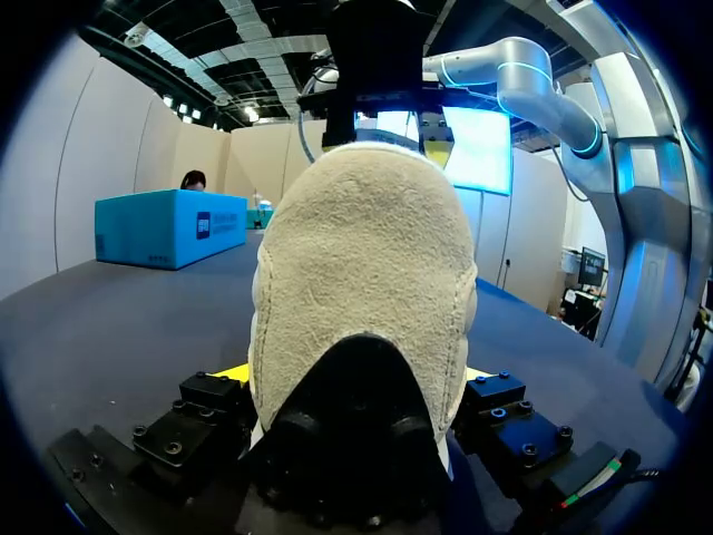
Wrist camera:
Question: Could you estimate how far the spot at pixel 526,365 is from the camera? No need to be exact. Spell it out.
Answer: Seventeen centimetres.

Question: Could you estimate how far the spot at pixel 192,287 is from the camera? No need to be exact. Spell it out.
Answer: Twenty-seven centimetres.

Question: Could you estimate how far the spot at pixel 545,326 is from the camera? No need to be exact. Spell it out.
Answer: Twenty-five centimetres.

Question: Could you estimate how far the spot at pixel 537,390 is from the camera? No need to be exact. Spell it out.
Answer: Thirteen centimetres.

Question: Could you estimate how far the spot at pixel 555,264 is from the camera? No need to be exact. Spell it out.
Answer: One hundred ninety-seven centimetres.

